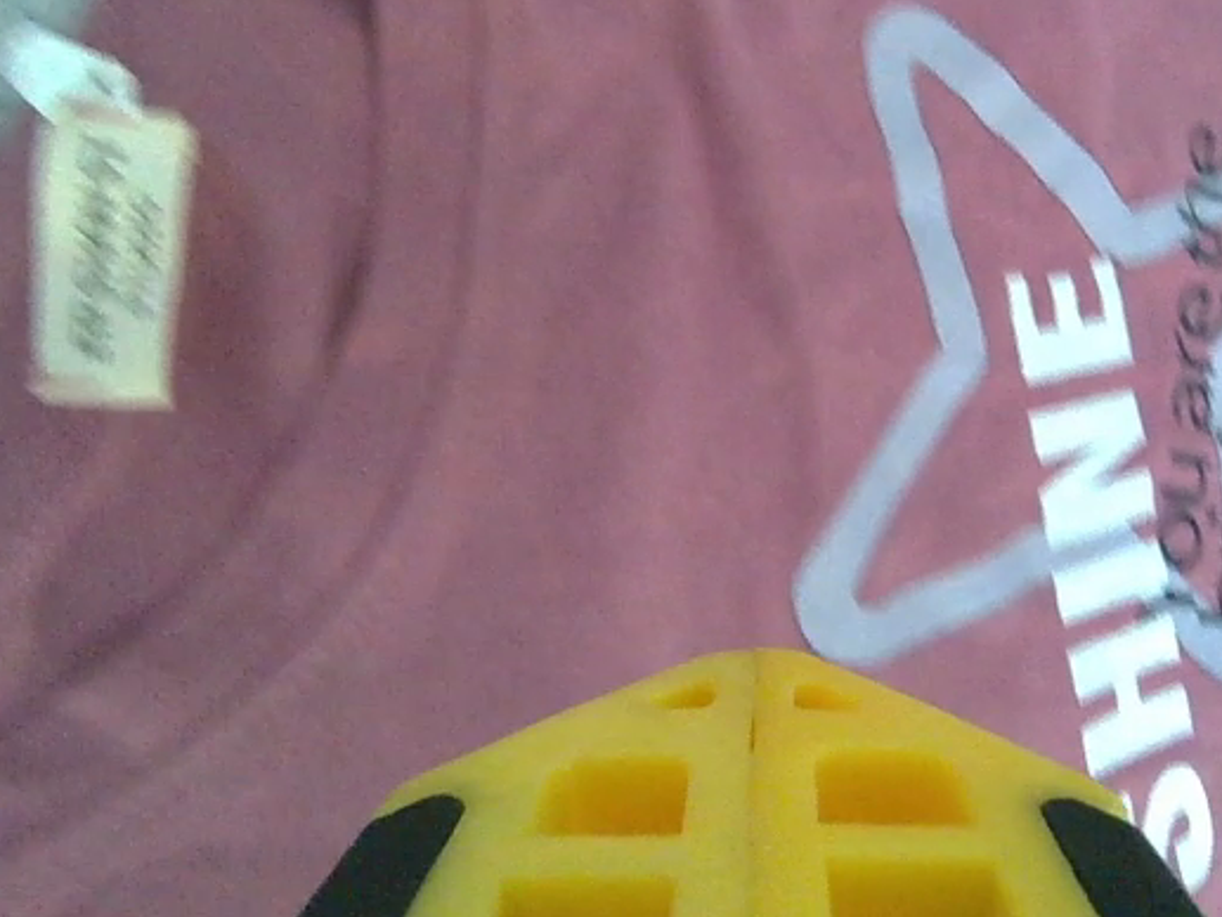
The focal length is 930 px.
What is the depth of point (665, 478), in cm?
16.9
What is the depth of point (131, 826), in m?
0.13
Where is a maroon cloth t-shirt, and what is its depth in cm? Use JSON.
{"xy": [885, 230], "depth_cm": 19.1}
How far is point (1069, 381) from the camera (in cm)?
20.7
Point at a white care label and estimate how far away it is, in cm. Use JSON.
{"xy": [114, 171], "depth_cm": 13.7}
